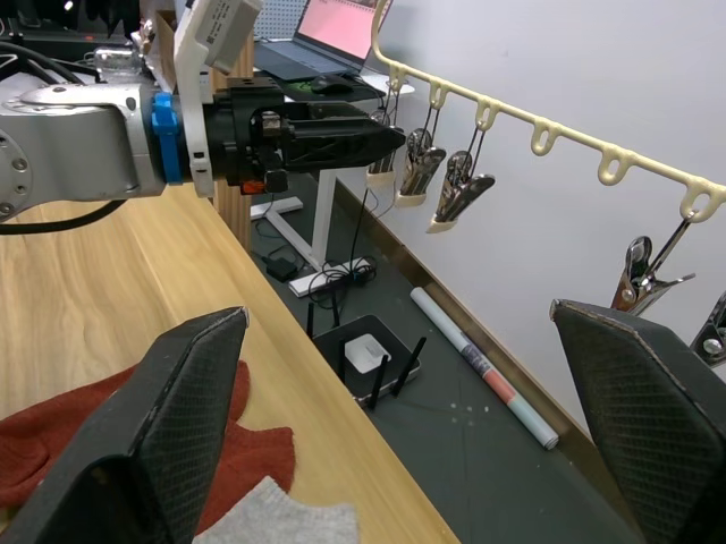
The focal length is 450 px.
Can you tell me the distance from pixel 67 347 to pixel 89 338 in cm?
1.8

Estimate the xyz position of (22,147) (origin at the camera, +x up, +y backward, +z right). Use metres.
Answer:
(0.057, -0.208, -0.165)

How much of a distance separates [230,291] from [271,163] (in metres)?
0.251

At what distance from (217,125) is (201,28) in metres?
0.049

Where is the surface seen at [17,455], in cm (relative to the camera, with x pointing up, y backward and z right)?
(-12.6, -28.8, -23.2)

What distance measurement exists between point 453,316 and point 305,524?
1.102m

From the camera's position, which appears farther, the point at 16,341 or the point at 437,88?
the point at 16,341

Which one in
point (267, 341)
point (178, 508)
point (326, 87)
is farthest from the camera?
point (326, 87)

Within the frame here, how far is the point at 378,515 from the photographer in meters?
0.317

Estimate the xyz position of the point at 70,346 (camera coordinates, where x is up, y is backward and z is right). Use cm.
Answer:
(-7.1, -38.8, -26.3)

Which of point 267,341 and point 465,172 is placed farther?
point 267,341

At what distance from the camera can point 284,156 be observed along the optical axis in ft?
0.829

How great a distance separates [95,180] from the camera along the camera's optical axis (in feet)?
0.755

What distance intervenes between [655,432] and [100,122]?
0.834 feet

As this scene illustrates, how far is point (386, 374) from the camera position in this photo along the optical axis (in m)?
1.106

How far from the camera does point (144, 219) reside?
56.2 centimetres

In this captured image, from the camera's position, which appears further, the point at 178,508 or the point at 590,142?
the point at 590,142

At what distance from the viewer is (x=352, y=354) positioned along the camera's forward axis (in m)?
1.125

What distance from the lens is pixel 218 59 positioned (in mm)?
228

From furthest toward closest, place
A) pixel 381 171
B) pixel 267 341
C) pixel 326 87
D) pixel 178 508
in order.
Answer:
pixel 326 87 > pixel 267 341 > pixel 381 171 > pixel 178 508

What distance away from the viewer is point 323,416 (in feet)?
1.222

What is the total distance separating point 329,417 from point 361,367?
2.408ft

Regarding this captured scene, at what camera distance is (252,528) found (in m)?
0.291
